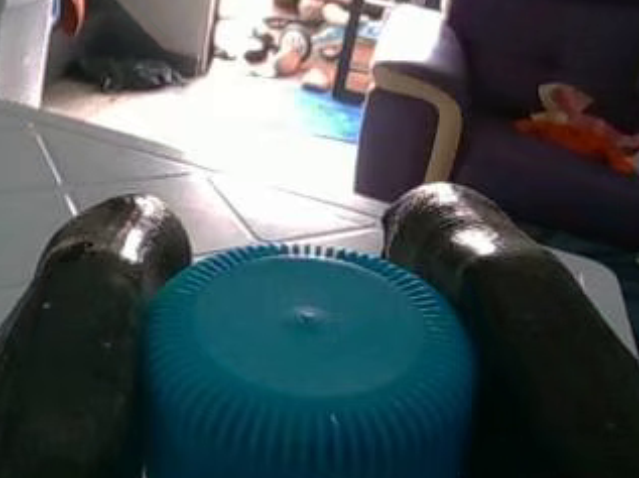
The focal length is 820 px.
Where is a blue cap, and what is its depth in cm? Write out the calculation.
Position in the image: (309, 372)
Edges: (148, 418), (468, 418)
Size in the image = 468 − 148 = 320 px
Physical size ≈ 2.6 cm
Distance = focal length × physical size ÷ size in the image = 820 × 2.6 ÷ 320 = 6.7 cm
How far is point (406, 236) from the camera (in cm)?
9.5
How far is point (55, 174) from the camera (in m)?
0.571
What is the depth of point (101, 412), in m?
0.062
